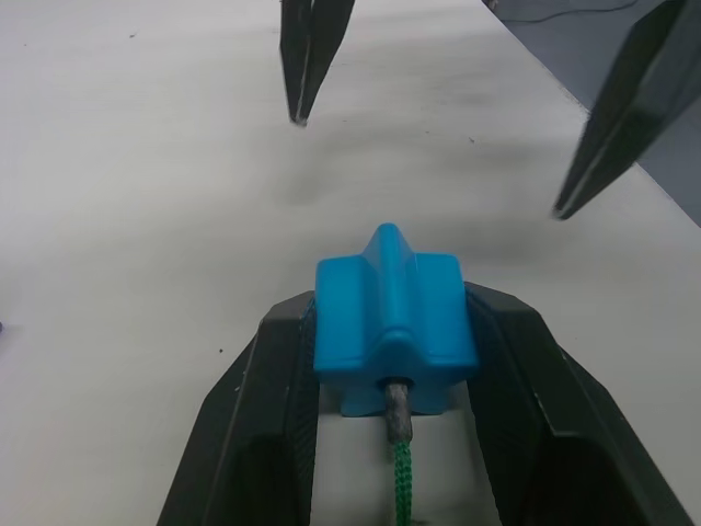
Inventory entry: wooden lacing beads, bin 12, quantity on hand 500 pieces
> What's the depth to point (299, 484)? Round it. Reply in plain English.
It's roughly 6 cm from the lens.
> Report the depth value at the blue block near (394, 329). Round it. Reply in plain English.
The camera is 7 cm from the blue block near (394, 329).
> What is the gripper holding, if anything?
A blue star-shaped piece
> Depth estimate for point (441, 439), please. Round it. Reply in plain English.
The depth is 9 cm.
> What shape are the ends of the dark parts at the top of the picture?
Pointed, tapering to a tip
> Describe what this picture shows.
A dark gripper holds a blue star-shaped piece with a green cord coming out of it, above a whitish surface, with two more dark pointed tips at the top.
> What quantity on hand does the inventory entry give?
500 pieces
